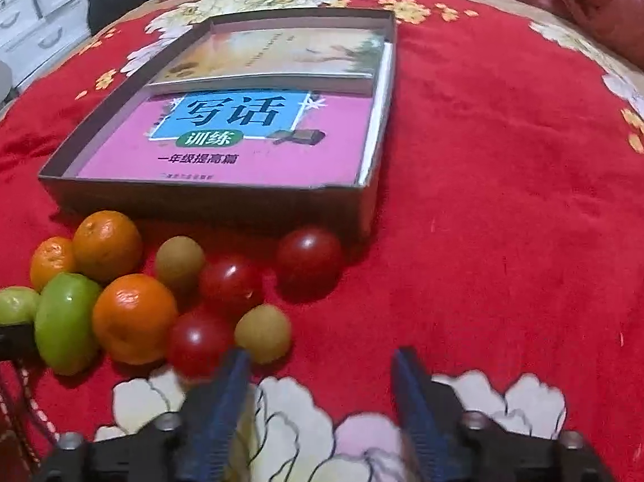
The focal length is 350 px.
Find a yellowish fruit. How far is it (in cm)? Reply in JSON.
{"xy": [264, 333], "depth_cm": 13.2}
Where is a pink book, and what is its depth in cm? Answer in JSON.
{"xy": [237, 139], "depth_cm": 21.4}
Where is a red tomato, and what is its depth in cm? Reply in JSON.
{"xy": [201, 341], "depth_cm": 12.8}
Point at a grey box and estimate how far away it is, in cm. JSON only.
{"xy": [215, 201], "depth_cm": 15.7}
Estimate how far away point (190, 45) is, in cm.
31.2
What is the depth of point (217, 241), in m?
0.172
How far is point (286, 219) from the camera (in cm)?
15.9
